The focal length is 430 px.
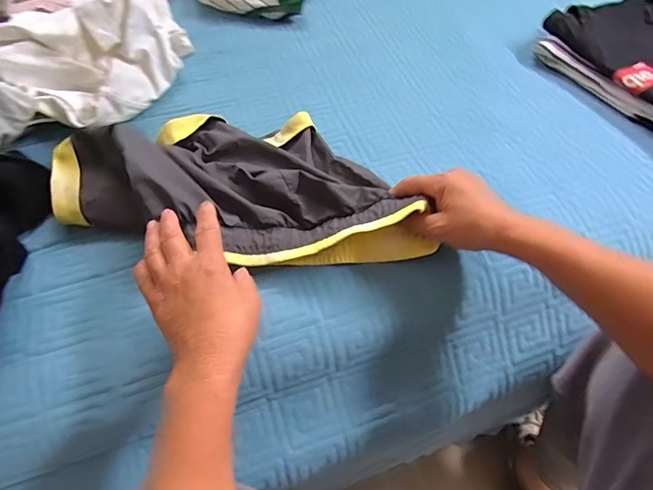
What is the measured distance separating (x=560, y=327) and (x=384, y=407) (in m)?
0.23

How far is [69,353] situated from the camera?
0.41 m

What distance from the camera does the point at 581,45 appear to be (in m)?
0.68

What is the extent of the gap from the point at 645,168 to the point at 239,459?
614 millimetres

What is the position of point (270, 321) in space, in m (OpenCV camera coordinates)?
(-0.057, 0.078, 0.436)

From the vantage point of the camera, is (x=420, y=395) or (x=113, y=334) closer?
(x=113, y=334)

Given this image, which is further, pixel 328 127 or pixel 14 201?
pixel 328 127

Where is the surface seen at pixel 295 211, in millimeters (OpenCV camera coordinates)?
(-34, -36, 470)

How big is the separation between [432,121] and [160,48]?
40.4 centimetres

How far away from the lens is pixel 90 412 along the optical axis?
0.39 meters

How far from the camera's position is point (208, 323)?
0.33 metres

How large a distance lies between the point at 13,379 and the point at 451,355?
0.43 m

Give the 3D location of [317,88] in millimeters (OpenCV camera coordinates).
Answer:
(-14, -243, 668)

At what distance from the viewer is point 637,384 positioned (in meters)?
0.40

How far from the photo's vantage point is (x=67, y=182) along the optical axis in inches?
19.39

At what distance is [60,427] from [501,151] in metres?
0.60

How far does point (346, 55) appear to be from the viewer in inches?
28.26

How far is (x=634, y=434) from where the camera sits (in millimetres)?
406

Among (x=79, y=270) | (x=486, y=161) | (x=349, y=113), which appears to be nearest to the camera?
(x=79, y=270)

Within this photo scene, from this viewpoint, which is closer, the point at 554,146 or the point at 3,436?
the point at 3,436

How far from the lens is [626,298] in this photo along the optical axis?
0.35 m

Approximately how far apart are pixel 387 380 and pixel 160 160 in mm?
336

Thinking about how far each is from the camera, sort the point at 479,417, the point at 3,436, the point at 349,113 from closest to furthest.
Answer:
1. the point at 3,436
2. the point at 349,113
3. the point at 479,417
